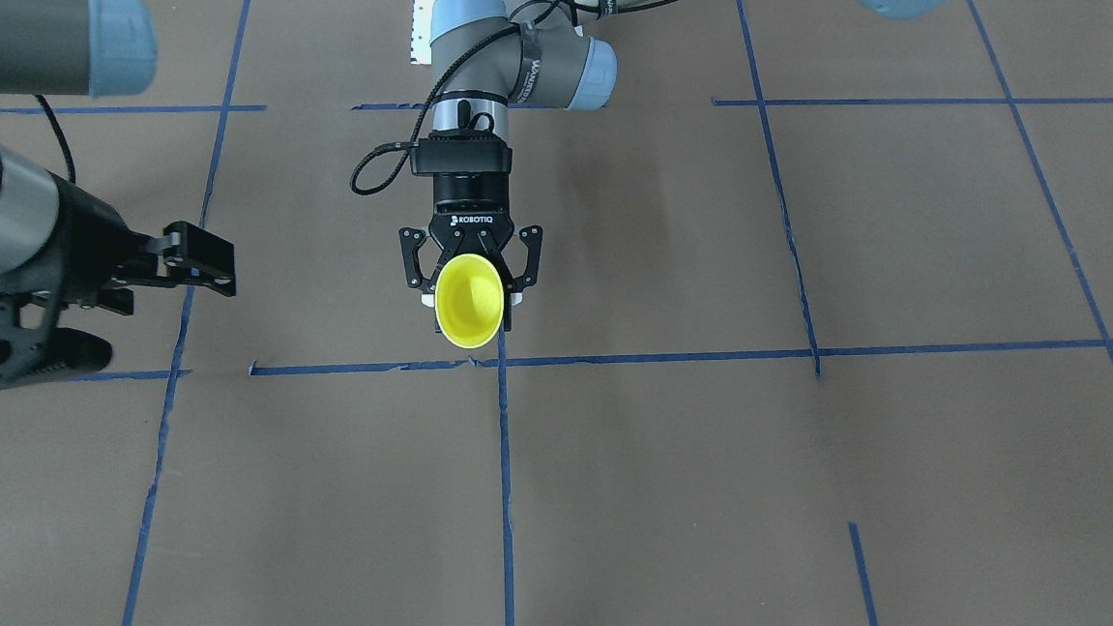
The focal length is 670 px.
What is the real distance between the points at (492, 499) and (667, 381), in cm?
25.7
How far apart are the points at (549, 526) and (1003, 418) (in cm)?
58.4
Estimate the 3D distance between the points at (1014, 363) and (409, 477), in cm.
78.2
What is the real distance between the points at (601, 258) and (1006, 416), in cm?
54.4
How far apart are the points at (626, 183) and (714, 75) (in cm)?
24.9
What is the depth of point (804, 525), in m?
0.767
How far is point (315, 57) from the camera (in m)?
1.016
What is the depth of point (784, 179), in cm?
96.7
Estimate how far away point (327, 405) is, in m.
0.808
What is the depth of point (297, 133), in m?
0.962
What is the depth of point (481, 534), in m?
0.753
